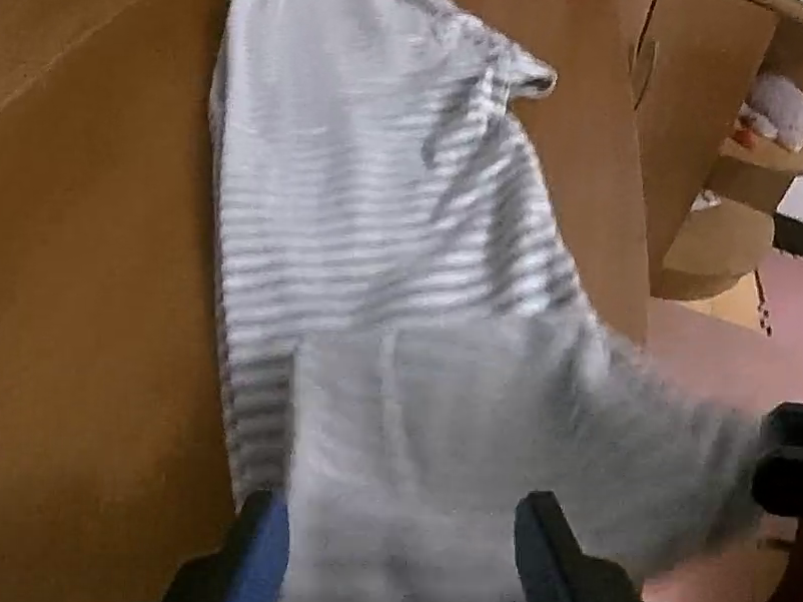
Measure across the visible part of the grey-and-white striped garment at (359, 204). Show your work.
Real size ≈ 15.8 cm
Edge pixels: (217, 216), (546, 190)
Size in the image = √((546 − 217)² + (216 − 190)²) = 330 px
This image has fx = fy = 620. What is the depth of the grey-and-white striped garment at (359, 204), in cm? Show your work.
Depth = focal length × real size ÷ size in the image = 620 × 15.8 ÷ 330 = 29.7 cm
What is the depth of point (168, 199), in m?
0.30
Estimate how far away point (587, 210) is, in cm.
31.0
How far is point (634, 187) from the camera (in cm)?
32.8
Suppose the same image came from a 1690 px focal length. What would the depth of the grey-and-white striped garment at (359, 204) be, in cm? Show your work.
Depth = focal length × real size ÷ size in the image = 1690 × 15.8 ÷ 330 = 80.9 cm
